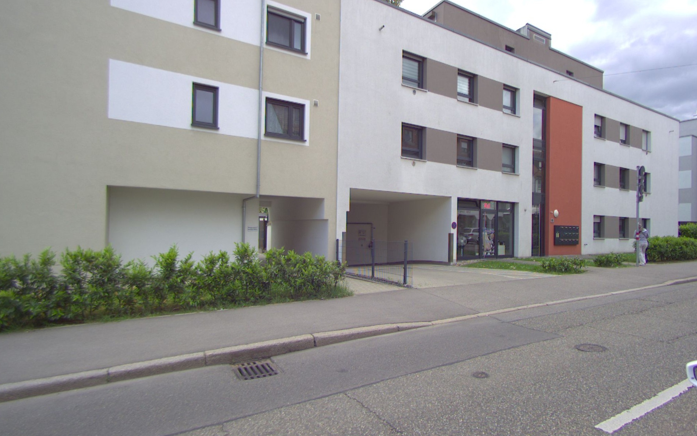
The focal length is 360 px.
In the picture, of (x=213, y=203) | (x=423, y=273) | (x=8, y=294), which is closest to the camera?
(x=8, y=294)

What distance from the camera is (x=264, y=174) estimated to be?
1159 cm

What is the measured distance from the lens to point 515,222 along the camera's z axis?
58.8 ft

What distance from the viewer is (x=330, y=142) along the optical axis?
12771 millimetres

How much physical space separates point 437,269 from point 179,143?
873cm

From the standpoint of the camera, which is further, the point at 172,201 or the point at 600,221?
the point at 600,221

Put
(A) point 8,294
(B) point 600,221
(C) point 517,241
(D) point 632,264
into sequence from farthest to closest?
(B) point 600,221 > (C) point 517,241 > (D) point 632,264 > (A) point 8,294

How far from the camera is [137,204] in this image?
1095cm

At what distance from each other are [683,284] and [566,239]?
10.6m

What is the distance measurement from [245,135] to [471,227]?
47.0ft

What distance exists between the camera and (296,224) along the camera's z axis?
15714 mm

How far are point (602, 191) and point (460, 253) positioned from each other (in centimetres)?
1234

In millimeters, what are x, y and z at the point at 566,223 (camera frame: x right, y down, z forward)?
(12163, 282, 20015)

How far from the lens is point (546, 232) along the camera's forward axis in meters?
19.2

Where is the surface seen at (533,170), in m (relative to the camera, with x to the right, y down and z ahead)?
(10.82, -2.65, 21.04)

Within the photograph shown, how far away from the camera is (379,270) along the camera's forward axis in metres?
12.0

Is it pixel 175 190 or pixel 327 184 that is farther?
pixel 327 184

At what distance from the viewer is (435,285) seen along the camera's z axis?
28.4 ft

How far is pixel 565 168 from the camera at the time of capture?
66.1 feet

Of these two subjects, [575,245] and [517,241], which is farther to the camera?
[575,245]

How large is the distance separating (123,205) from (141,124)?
2.48 meters

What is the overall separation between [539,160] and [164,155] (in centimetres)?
1985

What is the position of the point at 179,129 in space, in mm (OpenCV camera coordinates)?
(-4809, -2418, 10382)
